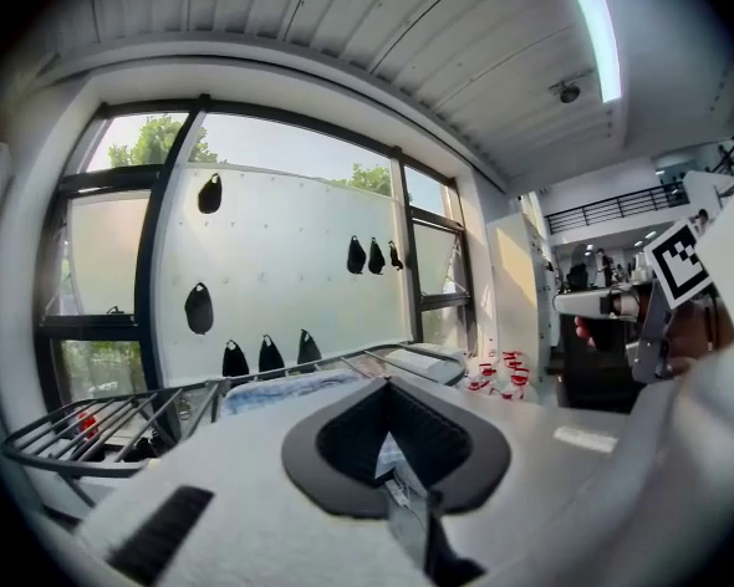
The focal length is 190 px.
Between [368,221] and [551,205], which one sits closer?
[368,221]

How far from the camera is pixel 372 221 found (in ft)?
4.640

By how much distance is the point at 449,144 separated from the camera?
1544mm

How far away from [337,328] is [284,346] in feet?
1.135

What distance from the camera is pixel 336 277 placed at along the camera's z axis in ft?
4.040

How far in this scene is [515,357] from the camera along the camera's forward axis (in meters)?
1.366

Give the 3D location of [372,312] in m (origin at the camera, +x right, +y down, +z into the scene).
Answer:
(0.040, 0.140, 1.355)

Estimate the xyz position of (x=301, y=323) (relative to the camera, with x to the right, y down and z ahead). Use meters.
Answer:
(-0.388, 0.182, 1.092)

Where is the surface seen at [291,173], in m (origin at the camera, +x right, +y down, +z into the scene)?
(-0.524, -0.807, 1.107)

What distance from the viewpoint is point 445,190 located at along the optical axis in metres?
2.062

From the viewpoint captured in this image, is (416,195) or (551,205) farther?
(551,205)

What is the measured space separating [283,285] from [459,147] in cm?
218.2

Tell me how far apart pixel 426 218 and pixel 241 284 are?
1.593 metres

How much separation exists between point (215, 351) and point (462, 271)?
2274 mm

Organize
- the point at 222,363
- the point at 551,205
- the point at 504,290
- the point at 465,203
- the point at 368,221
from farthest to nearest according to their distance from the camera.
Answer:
1. the point at 551,205
2. the point at 465,203
3. the point at 504,290
4. the point at 368,221
5. the point at 222,363

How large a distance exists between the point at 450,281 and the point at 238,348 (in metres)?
1.963

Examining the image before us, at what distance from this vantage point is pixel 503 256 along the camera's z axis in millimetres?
1616

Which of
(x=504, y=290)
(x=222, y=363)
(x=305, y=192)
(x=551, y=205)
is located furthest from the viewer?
(x=551, y=205)

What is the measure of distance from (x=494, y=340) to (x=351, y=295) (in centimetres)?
159.8

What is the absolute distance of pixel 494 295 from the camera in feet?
5.651

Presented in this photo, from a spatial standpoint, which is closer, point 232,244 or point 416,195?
point 232,244

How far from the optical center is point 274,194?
41.27 inches

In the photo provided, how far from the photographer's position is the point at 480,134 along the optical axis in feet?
4.956
